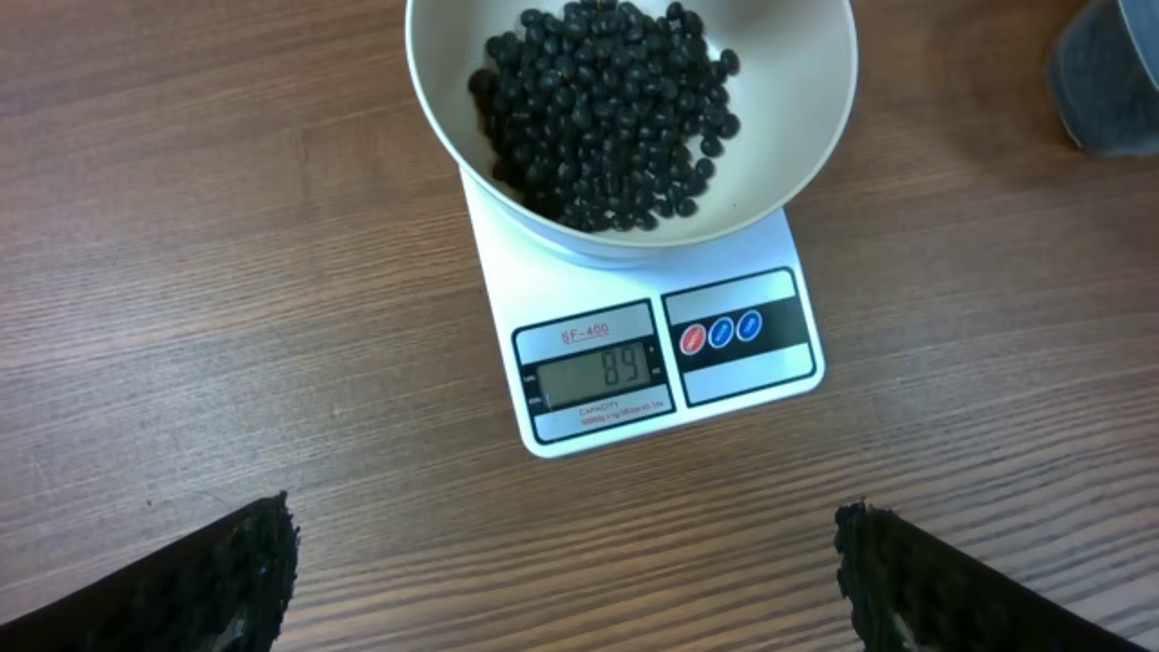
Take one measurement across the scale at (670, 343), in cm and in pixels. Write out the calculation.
Physical size ≈ 15.0 cm
Opposite edges: (495, 319), (795, 250)
Size in pixels = sqrt((795 - 495)^2 + (319 - 250)^2) = 308 px
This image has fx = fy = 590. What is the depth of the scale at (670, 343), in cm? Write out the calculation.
Depth = focal length * physical size / size in pixels = 590 * 15.0 / 308 = 28.7 cm
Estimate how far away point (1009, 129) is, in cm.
33.8
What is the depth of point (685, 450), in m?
0.292
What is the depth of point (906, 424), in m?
0.303
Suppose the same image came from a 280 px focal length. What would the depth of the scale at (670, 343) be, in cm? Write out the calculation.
Depth = focal length * physical size / size in pixels = 280 * 15.0 / 308 = 13.6 cm
